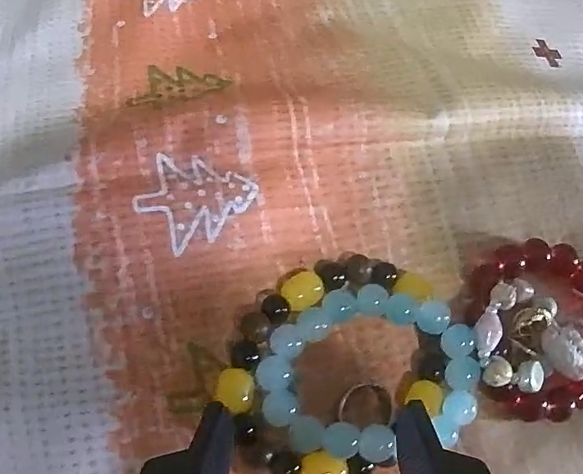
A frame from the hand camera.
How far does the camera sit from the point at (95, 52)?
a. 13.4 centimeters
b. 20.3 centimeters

b

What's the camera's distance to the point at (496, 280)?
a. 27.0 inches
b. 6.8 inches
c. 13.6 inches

b

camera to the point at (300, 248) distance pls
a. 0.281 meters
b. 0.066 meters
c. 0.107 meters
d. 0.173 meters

d

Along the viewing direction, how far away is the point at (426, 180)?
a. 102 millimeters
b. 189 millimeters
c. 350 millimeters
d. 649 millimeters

b

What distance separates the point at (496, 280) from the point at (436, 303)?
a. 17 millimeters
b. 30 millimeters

b

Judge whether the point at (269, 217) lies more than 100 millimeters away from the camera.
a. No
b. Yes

b

